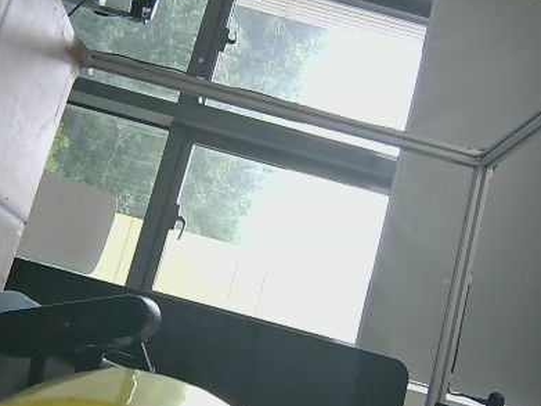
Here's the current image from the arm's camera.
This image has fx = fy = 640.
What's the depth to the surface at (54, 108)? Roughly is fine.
1.4 metres

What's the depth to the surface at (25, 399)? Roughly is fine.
0.1 metres

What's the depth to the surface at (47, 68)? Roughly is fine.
1.3 metres

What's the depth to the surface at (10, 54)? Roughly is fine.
1.1 metres

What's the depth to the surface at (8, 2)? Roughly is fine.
1.0 metres

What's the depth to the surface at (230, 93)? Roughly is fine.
1.4 metres

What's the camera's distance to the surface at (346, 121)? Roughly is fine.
1.4 metres

